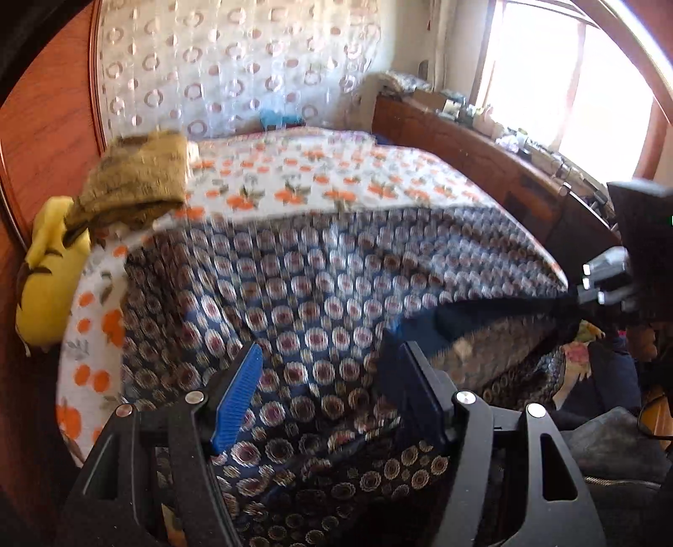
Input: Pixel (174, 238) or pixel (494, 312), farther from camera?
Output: Pixel (494, 312) sits farther back.
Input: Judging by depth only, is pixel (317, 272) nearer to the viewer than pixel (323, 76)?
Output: yes
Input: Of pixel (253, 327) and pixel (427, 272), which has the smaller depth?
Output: Looks like pixel (253, 327).
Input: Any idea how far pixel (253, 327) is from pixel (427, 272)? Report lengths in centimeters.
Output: Roughly 17.2cm.
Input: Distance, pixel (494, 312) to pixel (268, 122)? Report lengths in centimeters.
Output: About 209.9cm.
